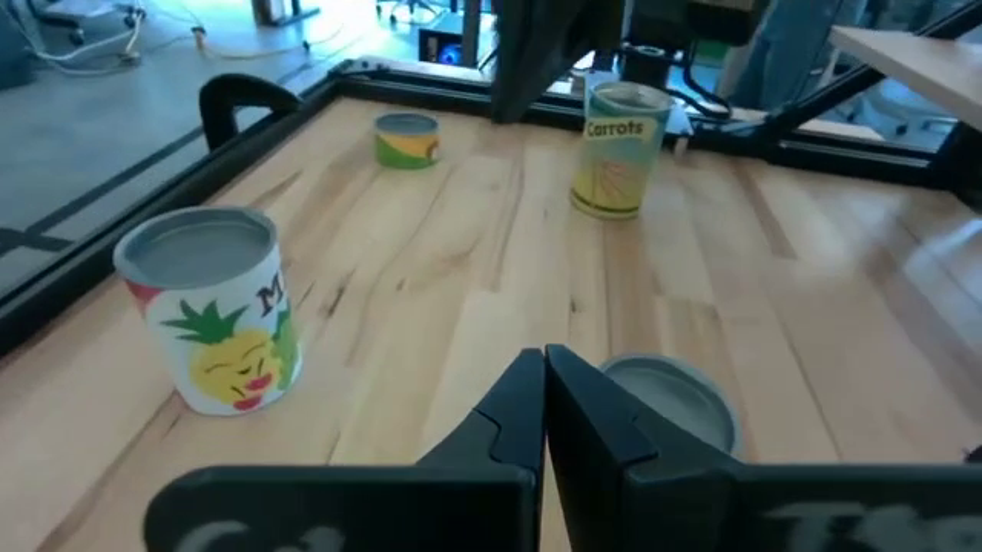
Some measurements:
A string stretched from the yellow-green label at (605, 128) to the pineapple can at (195, 259) would measure 30.3 centimeters.
At its longest, the pineapple can at (195, 259) measures roughly 10.3 centimeters.
The nearer to the camera, of the pineapple can at (195, 259) and the yellow-green label at (605, 128), is the pineapple can.
